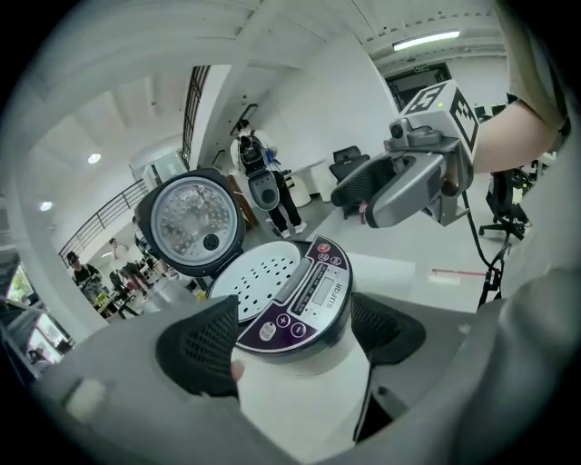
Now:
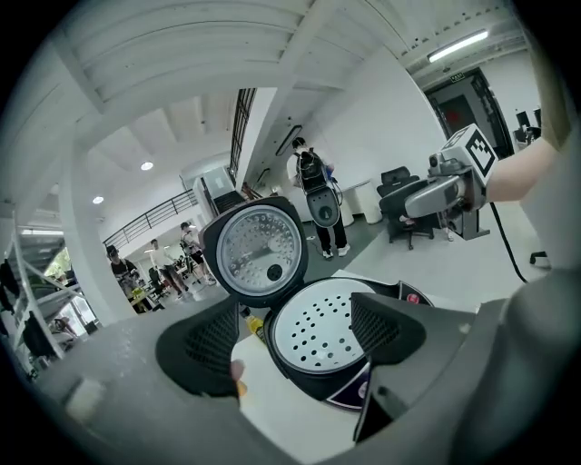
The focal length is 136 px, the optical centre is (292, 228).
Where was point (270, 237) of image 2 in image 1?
[204, 208]
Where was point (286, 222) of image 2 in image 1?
[219, 193]
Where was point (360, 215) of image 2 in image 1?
[317, 194]
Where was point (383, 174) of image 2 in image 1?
[335, 153]
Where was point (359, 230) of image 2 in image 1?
[316, 208]
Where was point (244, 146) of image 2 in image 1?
[196, 127]
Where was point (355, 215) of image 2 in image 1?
[312, 195]
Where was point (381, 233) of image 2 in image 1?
[335, 210]
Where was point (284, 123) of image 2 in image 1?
[239, 101]
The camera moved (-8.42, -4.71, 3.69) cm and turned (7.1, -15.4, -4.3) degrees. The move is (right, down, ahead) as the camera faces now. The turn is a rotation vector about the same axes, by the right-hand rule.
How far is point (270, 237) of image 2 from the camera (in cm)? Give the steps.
In image 1: (204, 208)
Lens distortion: too large to triangulate
Depth by eye: about 35.5 cm
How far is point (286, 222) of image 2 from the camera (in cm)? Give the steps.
In image 1: (219, 193)
Lens distortion: too large to triangulate
Depth by eye: about 37.2 cm
